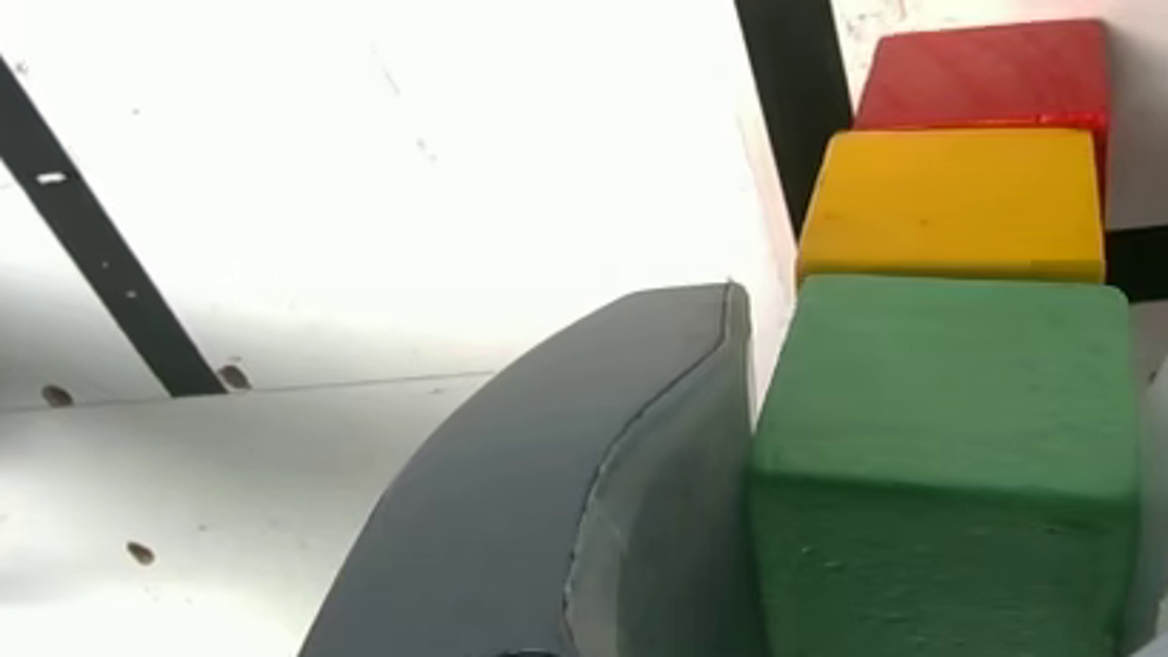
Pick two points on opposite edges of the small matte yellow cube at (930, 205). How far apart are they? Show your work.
Actual size ≈ 3.9 cm
Edge pixels: (812, 205), (1098, 205)
Apparent size = 1098 - 812 = 286 px
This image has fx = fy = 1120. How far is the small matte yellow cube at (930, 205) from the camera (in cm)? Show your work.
Depth = focal length * actual size / apparent size = 1120 * 3.9 / 286 = 15.3 cm
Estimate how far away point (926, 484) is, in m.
0.109
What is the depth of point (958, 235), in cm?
14.9
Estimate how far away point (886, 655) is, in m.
0.122
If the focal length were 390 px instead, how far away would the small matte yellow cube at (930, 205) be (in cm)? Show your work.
Depth = focal length * actual size / apparent size = 390 * 3.9 / 286 = 5.3 cm
